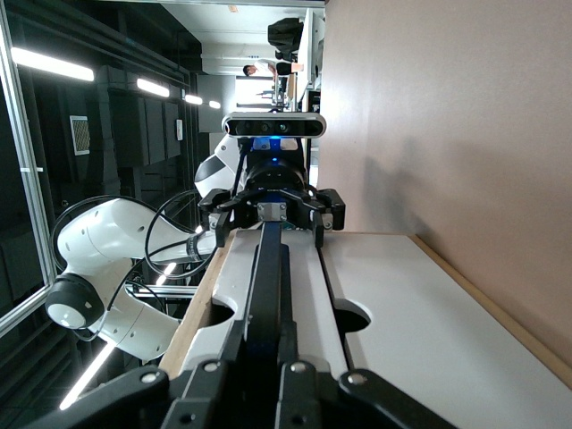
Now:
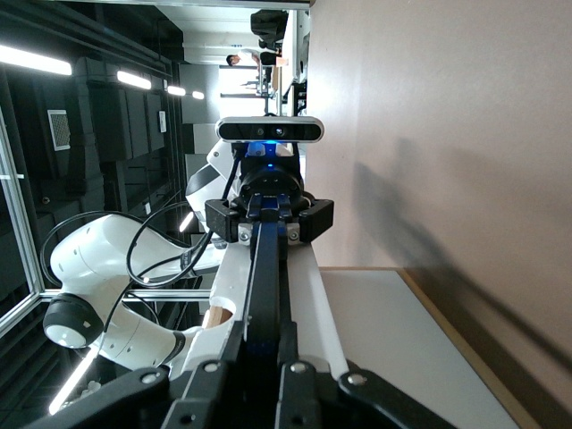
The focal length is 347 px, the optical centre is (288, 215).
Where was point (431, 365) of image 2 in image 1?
[443, 307]
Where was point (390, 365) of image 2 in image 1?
[399, 306]
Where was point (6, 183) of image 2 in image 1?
[26, 176]
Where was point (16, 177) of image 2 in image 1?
[36, 170]
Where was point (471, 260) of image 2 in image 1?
[487, 204]
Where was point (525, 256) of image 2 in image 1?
[545, 182]
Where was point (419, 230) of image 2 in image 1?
[432, 190]
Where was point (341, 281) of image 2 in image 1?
[350, 242]
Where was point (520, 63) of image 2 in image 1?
out of view
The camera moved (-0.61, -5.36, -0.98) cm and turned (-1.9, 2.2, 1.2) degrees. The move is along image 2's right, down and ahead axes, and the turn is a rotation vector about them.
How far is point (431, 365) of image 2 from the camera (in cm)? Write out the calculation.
Same point in image 1: (443, 307)
Lens distortion: small
Corrected for the turn = (443, 307) rotated by (1.9, -2.2, -1.2) degrees = (428, 290)
Parallax in y = 290 - 365 = -75 px
Pixels from centre = 290 - 215 = 75 px
Depth = (focal length · move down - pixels from centre · move ahead) / parallax = (347 · (-5.36) - 75 · (-0.98)) / (-75) = (-1859.92 - (-73.5)) / (-75) = -1786.42 / (-75) = 23.8 cm
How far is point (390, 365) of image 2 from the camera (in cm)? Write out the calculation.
Same point in image 1: (399, 306)
Lens distortion: small
Corrected for the turn = (399, 306) rotated by (1.9, -2.2, -1.2) degrees = (385, 291)
Parallax in y = 291 - 365 = -74 px
Pixels from centre = 291 - 215 = 76 px
Depth = (focal length · move down - pixels from centre · move ahead) / parallax = (347 · (-5.36) - 76 · (-0.98)) / (-74) = (-1859.92 - (-74.48)) / (-74) = -1785.44 / (-74) = 24.1 cm
